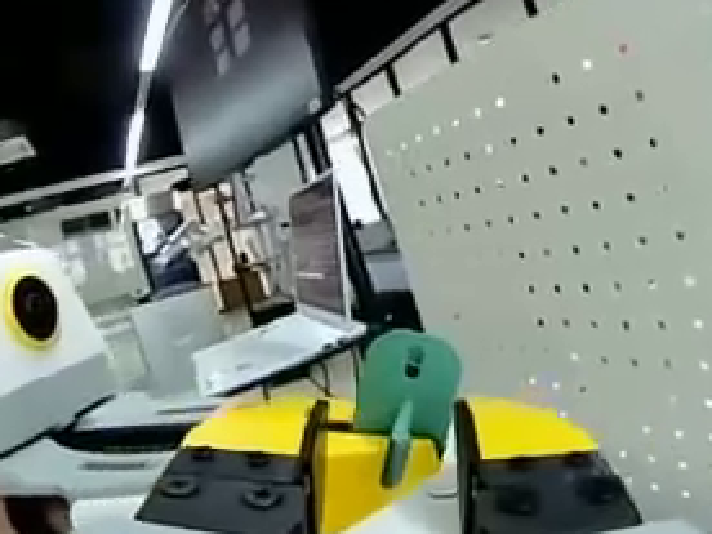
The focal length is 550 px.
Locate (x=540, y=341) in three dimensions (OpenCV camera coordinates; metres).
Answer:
(0.132, 0.058, 0.380)

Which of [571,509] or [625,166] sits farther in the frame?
[625,166]

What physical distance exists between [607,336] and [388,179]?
0.252m

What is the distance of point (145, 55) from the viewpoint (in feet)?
12.121

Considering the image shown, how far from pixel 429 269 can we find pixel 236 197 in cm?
459.7

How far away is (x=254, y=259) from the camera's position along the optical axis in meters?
4.862

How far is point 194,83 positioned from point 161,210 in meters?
4.331

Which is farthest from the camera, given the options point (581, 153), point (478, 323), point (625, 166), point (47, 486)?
point (478, 323)

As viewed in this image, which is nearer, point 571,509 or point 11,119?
point 571,509

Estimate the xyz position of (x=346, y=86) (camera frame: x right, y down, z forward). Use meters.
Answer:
(-0.102, -1.898, 5.546)

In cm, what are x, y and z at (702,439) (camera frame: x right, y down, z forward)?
(20.3, 11.7, 27.2)

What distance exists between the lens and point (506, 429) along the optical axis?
0.104m

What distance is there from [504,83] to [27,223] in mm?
6031

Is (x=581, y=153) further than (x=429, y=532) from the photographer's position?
No

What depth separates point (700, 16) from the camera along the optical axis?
195mm

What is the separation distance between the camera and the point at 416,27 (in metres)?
4.552

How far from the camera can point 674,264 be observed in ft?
0.850

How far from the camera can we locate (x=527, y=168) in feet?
1.100

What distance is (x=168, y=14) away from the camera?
10.471ft

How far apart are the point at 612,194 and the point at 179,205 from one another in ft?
16.638

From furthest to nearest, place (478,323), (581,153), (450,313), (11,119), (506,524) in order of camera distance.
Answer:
1. (11,119)
2. (450,313)
3. (478,323)
4. (581,153)
5. (506,524)

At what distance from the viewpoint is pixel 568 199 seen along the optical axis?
31.3cm

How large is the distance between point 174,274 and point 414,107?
491.0 cm
